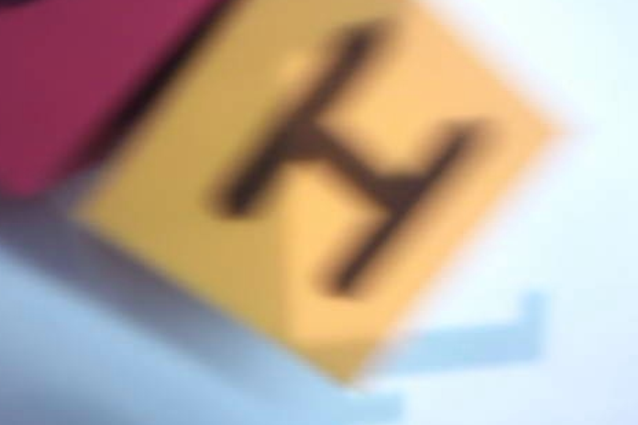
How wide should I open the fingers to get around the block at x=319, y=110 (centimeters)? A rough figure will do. 4
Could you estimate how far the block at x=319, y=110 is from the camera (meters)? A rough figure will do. 0.08
